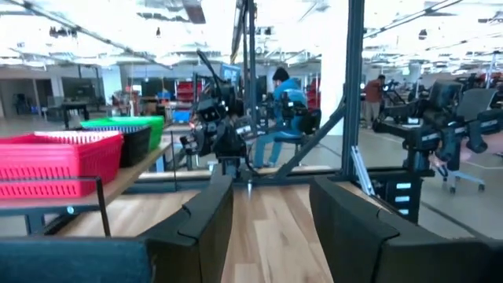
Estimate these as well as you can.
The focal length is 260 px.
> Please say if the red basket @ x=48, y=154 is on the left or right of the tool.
From what I can see, left.
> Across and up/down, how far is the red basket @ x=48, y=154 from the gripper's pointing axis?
The gripper should go 25.6 cm left and 5.9 cm down.
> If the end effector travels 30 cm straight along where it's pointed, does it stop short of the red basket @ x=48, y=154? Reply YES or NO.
NO
